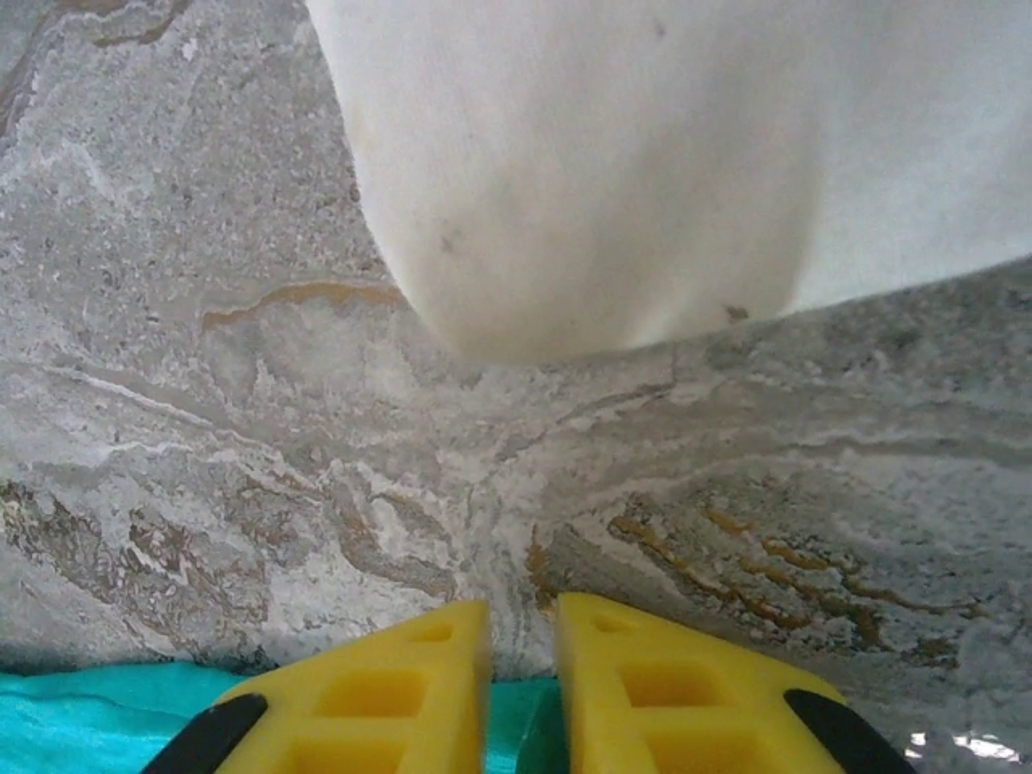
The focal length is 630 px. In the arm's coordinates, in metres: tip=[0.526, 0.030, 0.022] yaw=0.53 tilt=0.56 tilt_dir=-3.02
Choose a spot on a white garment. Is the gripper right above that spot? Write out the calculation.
White garment: pixel (592, 176)
Spot straight below the gripper: (536, 613)
Offset right in the picture ≈ 0.017 m
Offset up in the picture ≈ 0.061 m
Picture right, in the arm's axes = (cos(yaw), sin(yaw)) = (cos(0.53), sin(0.53)) = (0.863, 0.506)
Picture up, in the arm's axes = (-sin(yaw), cos(yaw)) = (-0.506, 0.863)
Move = offset right · picture right + offset up · picture up = 0.017 · (0.863, 0.506) + 0.061 · (-0.506, 0.863) = (-0.016, 0.061) m
New position = tip + move = (0.526, 0.030) + (-0.016, 0.061) = (0.510, 0.091) m
Distance to move = √((-0.016)² + 0.061²) = 0.063 m
Lined up (within 0.02 m)? 0.063 ≥ 0.02, so no
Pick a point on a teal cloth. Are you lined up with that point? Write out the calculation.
Teal cloth: pixel (91, 721)
Spot straight below the gripper: (536, 613)
Offset right in the picture ≈ -0.129 m
Offset up in the picture ≈ -0.066 m
Picture right, in the arm's axes = (cos(yaw), sin(yaw)) = (cos(0.53), sin(0.53)) = (0.863, 0.506)
Picture up, in the arm's axes = (-sin(yaw), cos(yaw)) = (-0.506, 0.863)
Move = offset right · picture right + offset up · picture up = -0.129 · (0.863, 0.506) + (-0.066) · (-0.506, 0.863) = (-0.078, -0.122) m
New position = tip + move = (0.526, 0.030) + (-0.078, -0.122) = (0.448, -0.092) m
Distance to move = √((-0.078)² + (-0.122)²) = 0.145 m
Lined up (within 0.02 m)? 0.145 ≥ 0.02, so no
